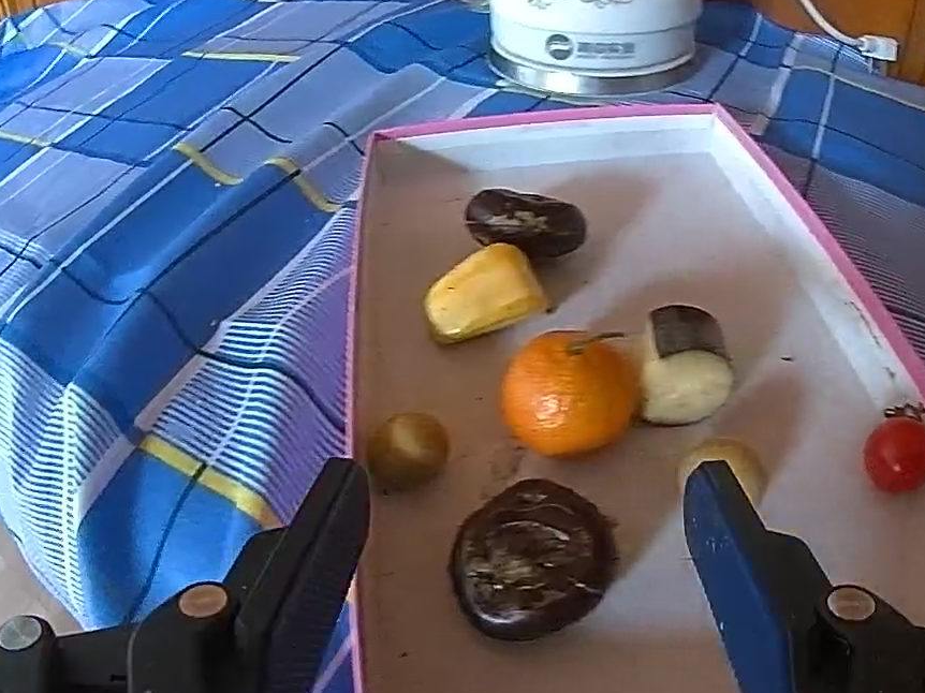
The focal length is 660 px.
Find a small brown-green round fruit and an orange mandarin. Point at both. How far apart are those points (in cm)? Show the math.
Small brown-green round fruit: at (409, 452), depth ≈ 18.9 cm
Orange mandarin: at (568, 393), depth ≈ 19.3 cm
Difference in the image plane ≈ 5.0 cm
Depth difference = 19.3 - 18.9 = 0.4 cm
Distance = √(difference in the image plane² + depth difference²) = √(5.0² + 0.4²) = 5.0 cm
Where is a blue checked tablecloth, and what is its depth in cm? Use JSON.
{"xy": [122, 216], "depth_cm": 31.1}
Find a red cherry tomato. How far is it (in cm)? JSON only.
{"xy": [900, 454], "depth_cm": 18.3}
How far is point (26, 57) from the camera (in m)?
0.568
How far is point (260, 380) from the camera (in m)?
0.223
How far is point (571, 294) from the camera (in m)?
0.270
